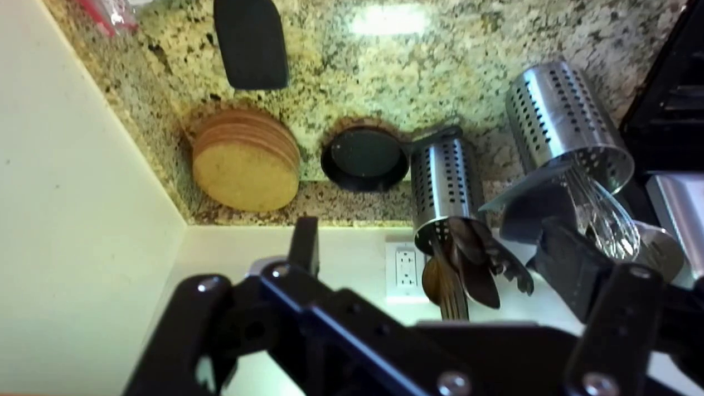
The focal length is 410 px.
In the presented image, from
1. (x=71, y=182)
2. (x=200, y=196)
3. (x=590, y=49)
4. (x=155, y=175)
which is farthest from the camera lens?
(x=200, y=196)

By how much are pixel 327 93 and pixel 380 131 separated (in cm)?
11.2

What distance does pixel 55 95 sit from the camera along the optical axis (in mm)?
491

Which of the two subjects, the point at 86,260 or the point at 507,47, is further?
the point at 507,47

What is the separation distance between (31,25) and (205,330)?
535mm

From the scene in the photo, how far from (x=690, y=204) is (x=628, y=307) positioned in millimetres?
606

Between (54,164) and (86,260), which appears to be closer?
(54,164)

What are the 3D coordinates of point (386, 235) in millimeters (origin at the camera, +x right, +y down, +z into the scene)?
(62, 69, 748)

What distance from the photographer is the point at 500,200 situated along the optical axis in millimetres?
447

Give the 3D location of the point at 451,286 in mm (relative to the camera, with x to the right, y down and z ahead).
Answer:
(142, 127, 585)

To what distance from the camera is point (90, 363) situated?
1.827 feet

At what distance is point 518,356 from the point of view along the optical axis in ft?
0.283

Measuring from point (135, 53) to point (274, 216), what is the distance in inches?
13.83

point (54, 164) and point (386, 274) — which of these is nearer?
point (54, 164)

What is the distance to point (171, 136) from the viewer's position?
714 mm

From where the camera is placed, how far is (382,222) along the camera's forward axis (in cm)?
75.6

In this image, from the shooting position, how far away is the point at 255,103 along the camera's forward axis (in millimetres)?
696

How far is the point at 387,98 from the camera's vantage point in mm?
669

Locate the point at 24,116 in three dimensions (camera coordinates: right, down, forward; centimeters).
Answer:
(-35.8, -8.9, 45.0)

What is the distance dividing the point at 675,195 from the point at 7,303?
0.826m

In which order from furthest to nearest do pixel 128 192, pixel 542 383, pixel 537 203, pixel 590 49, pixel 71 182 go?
pixel 128 192 → pixel 590 49 → pixel 71 182 → pixel 537 203 → pixel 542 383

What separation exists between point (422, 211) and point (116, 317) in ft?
1.589

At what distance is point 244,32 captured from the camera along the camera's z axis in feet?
1.920
